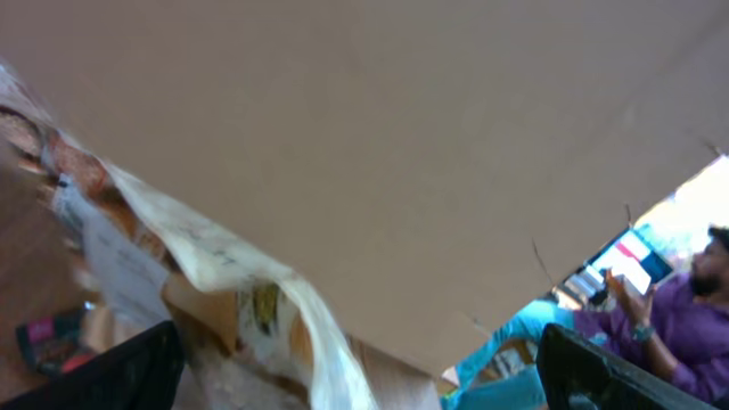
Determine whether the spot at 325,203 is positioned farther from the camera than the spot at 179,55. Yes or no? yes
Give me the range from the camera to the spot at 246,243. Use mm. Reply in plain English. From the viewpoint of this photo, the spot at 246,243 is 397 mm away.
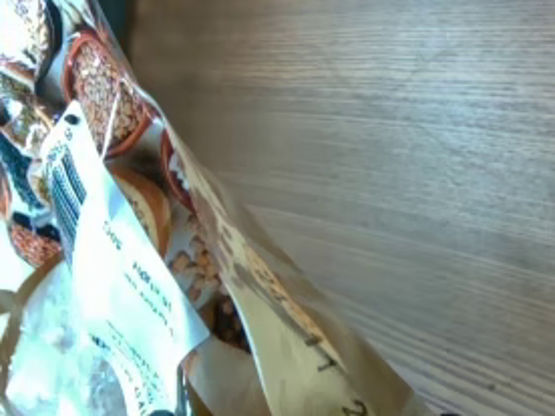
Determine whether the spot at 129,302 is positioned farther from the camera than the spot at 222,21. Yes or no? no
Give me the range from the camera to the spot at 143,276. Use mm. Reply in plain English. From the viewpoint of this photo, the spot at 143,276 is 103 mm away.
